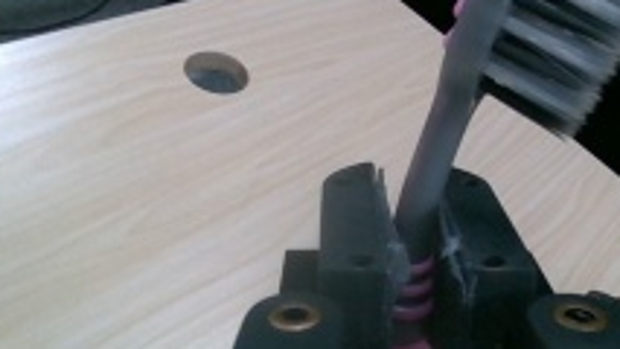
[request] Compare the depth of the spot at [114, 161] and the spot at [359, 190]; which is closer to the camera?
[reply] The closer one is the spot at [359, 190].
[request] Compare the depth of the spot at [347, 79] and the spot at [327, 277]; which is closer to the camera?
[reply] The closer one is the spot at [327, 277].
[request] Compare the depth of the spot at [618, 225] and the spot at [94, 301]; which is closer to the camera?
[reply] The closer one is the spot at [94, 301].
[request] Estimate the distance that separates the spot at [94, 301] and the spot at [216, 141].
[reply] I'd say 14.4 cm.
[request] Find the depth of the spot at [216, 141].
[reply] Roughly 43.9 cm from the viewpoint.
